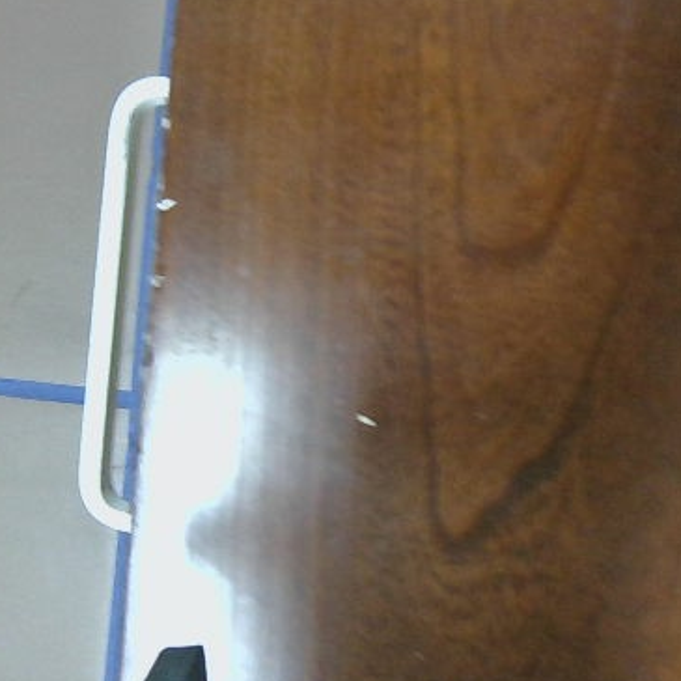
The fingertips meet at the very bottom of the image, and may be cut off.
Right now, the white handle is 10 inches from the gripper tips.
